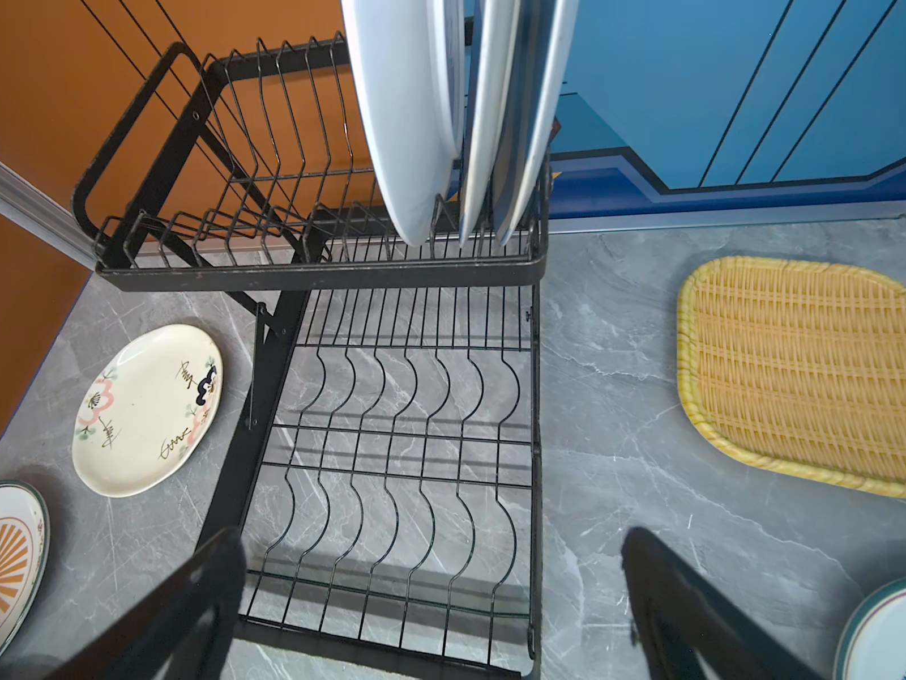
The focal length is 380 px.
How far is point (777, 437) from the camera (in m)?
0.328
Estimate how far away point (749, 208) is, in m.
0.465
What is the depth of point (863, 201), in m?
0.440
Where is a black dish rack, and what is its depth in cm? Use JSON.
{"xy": [379, 483], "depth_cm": 39.2}
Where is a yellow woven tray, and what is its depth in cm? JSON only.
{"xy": [821, 386], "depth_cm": 34.5}
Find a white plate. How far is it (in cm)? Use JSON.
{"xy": [145, 416], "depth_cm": 47.6}
